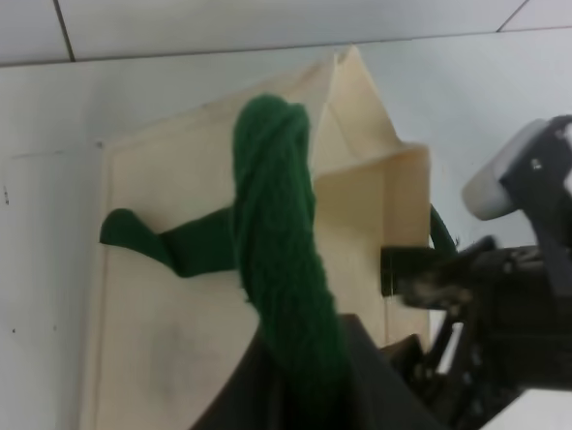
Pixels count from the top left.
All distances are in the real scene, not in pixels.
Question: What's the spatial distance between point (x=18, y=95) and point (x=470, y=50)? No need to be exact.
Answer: 40 cm.

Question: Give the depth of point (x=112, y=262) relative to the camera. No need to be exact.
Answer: 46 cm.

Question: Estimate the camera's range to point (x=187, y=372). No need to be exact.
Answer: 44 cm.

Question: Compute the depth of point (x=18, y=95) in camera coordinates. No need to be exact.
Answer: 47 cm.

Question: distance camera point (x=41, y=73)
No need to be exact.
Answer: 48 cm.

